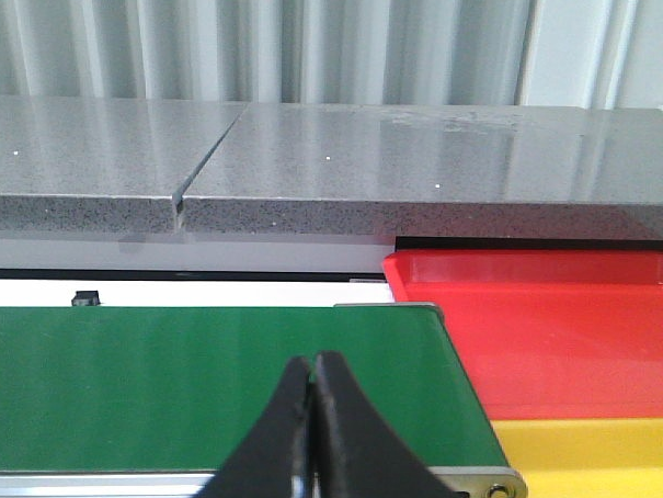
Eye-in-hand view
gripper advance to level with the yellow tray at pixel 586,465	16 centimeters
the belt at pixel 182,383 forward distance from tips along the approach axis	16 centimeters
the red tray at pixel 543,329 forward offset from the jaw tips along the approach axis	32 centimeters
sideways and up-down TCP shift to the yellow tray at pixel 586,465	Right: 16 centimeters, down: 16 centimeters
side shift to align with the red tray at pixel 543,329	Right: 21 centimeters
